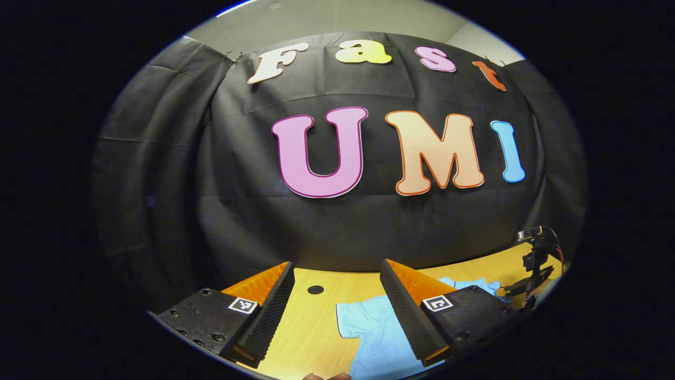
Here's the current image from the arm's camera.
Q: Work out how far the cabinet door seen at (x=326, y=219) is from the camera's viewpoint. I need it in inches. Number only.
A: Not found.
Q: Can you tell how far the tabletop seen at (x=315, y=289) is from the camera? I need it in inches. Number only.
A: 17.6
